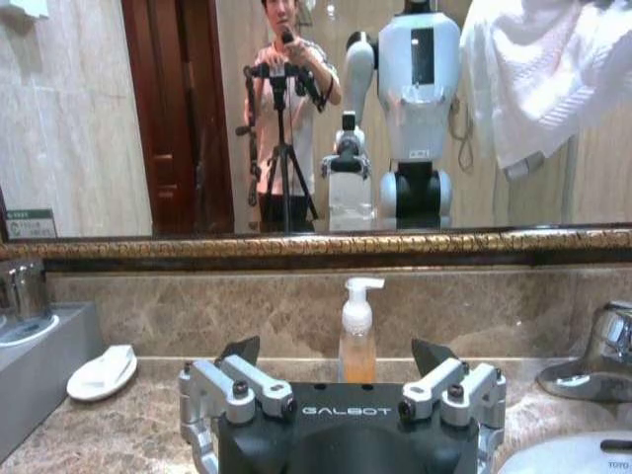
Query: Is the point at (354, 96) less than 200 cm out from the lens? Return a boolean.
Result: true
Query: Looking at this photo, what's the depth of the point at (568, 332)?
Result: roughly 53.3 cm
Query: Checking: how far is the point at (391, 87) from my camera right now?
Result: roughly 111.8 cm
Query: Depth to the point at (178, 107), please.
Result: roughly 183.5 cm
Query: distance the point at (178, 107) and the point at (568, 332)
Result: roughly 192.4 cm
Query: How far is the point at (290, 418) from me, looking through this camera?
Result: roughly 11.7 cm
